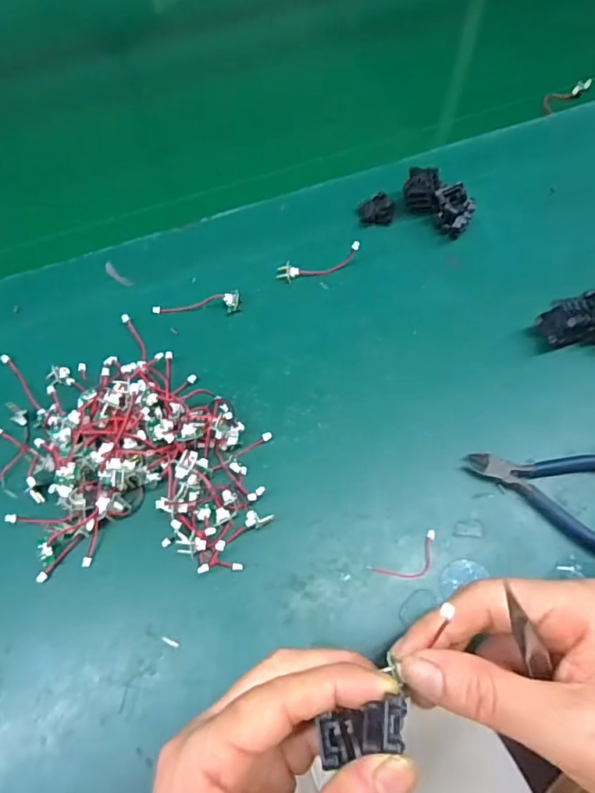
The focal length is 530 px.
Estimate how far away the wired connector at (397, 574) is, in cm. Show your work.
Edge pixels: (372, 572), (435, 531)
Real size ≈ 4.3 cm
Apparent size = √((435 − 372)² + (572 − 531)²) = 75 px
Depth = focal length × real size / apparent size = 530 × 4.3 / 75 = 30.4 cm
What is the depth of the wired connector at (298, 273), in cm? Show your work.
Edge pixels: (276, 278), (359, 250)
Real size ≈ 6.3 cm
Apparent size = √((359 − 276)² + (278 − 250)²) = 88 px
Depth = focal length × real size / apparent size = 530 × 6.3 / 88 = 37.9 cm
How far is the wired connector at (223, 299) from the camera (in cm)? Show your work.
Edge pixels: (154, 314), (240, 299)
Real size ≈ 6.2 cm
Apparent size = √((240 − 154)² + (314 − 299)²) = 87 px
Depth = focal length × real size / apparent size = 530 × 6.2 / 87 = 37.8 cm
